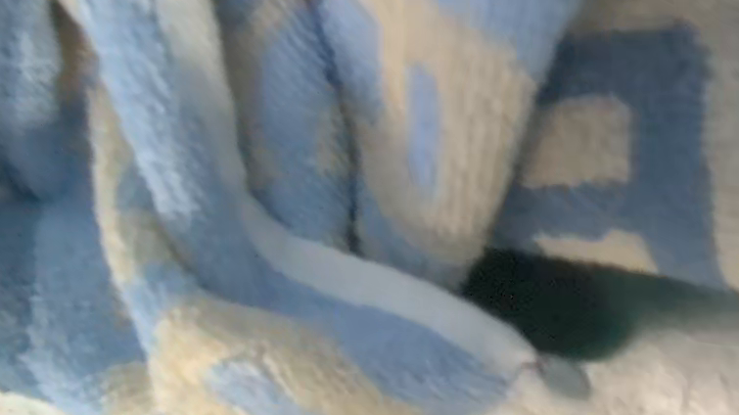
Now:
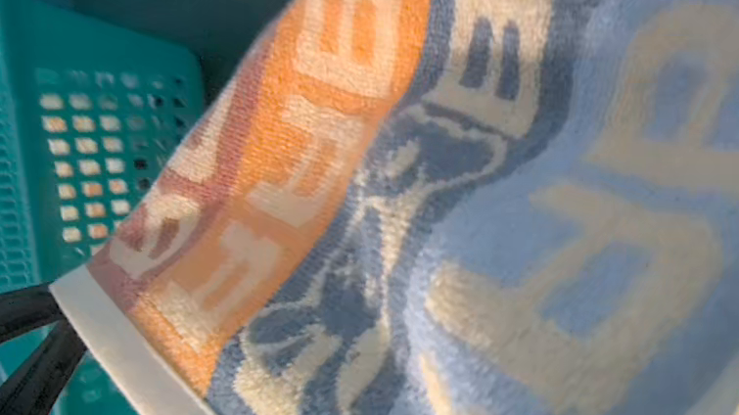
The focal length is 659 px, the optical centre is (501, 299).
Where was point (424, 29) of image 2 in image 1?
out of view
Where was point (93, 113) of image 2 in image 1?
out of view
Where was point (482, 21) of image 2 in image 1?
out of view
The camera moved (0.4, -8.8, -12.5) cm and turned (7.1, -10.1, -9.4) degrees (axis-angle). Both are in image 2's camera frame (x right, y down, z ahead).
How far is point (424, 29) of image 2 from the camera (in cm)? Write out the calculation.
Same point in image 1: out of view, so can't triangulate
Estimated depth ≈ 16.6 cm
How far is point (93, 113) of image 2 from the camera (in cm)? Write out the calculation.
Same point in image 1: out of view, so can't triangulate
Estimated depth ≈ 34.2 cm
